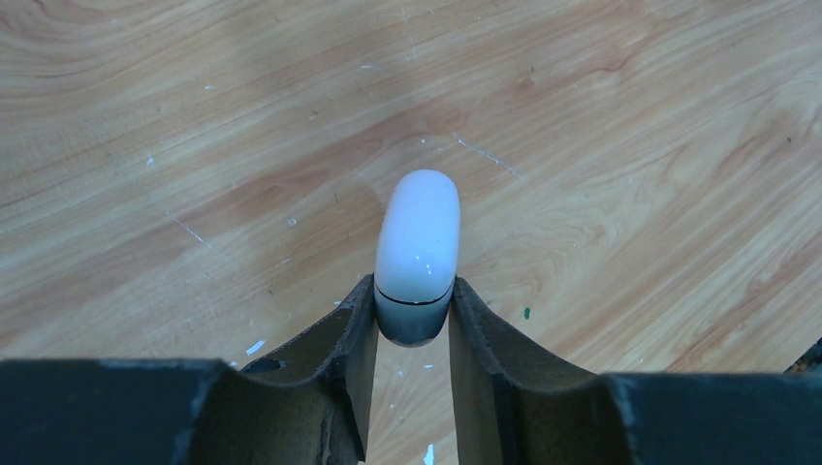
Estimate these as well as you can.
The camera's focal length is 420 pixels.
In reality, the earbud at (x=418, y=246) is 2.2 centimeters wide.
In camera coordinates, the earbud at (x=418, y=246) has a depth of 11.1 centimeters.
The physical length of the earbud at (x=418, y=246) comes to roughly 5.4 centimeters.
